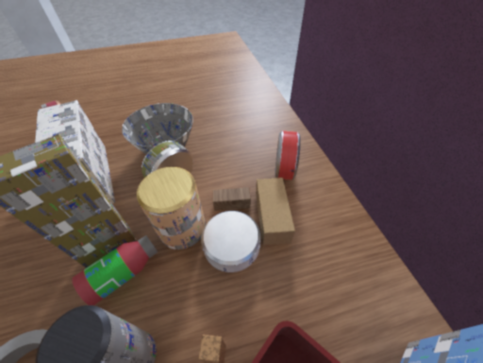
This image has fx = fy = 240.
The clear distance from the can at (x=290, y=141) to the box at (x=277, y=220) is 0.8 centimeters.
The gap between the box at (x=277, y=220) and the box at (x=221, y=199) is 1.2 centimeters.
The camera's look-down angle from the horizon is 50°.
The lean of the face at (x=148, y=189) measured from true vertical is 90°.
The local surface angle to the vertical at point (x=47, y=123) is 90°.
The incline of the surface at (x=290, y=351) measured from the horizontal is 0°.
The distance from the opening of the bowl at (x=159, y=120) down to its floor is 6.1 centimeters.
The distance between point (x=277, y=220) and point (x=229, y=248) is 8.0 centimeters.
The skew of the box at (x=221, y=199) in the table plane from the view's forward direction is 86°.
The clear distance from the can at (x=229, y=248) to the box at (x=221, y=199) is 2.2 centimeters.
